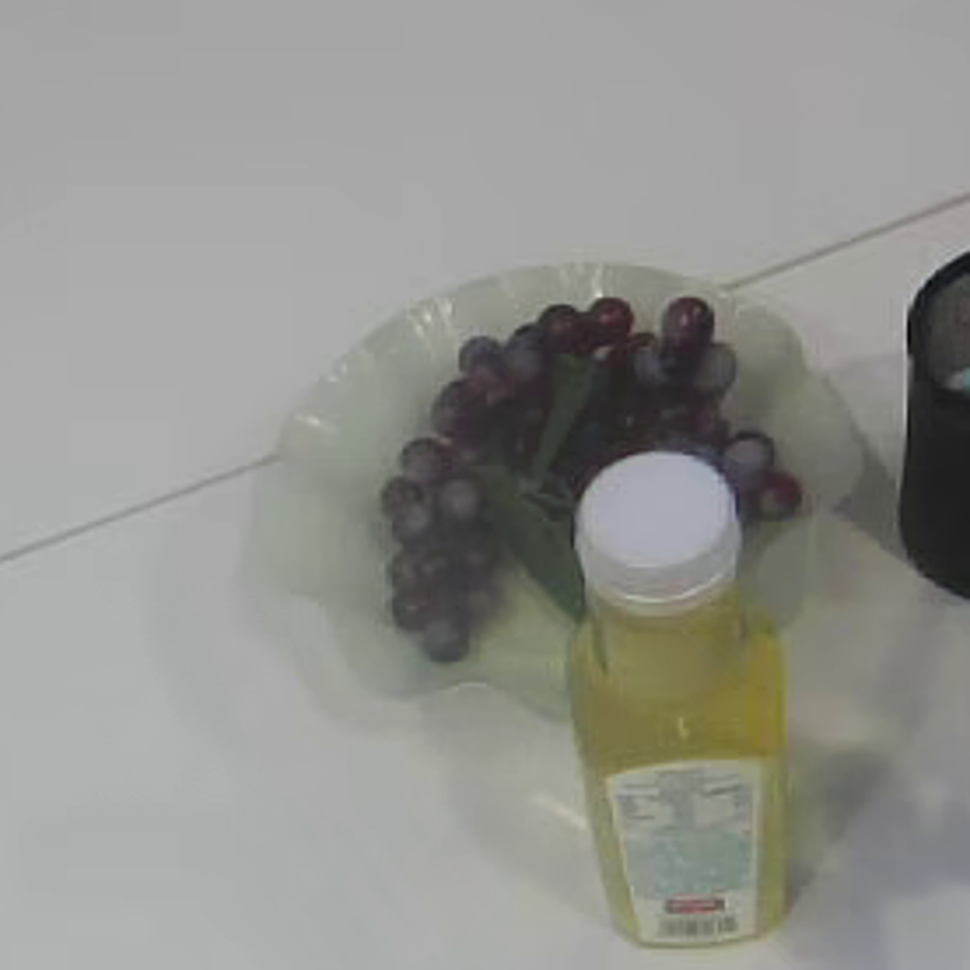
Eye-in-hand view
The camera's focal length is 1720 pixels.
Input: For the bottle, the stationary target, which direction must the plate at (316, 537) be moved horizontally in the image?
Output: right
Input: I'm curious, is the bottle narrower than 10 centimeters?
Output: Yes.
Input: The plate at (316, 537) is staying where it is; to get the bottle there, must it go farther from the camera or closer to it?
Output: farther
